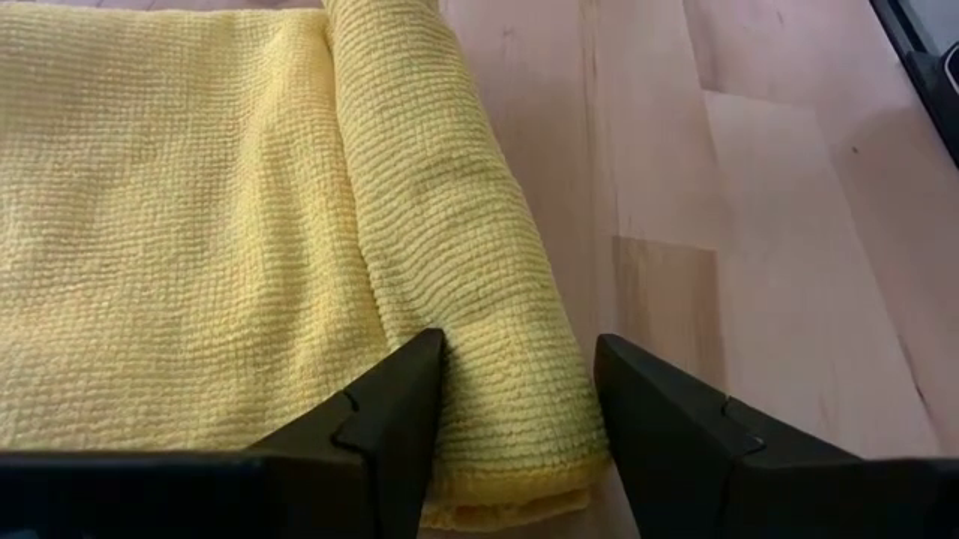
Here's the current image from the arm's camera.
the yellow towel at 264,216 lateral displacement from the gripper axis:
6.8 cm to the left
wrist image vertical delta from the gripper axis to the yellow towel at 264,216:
2.6 cm up
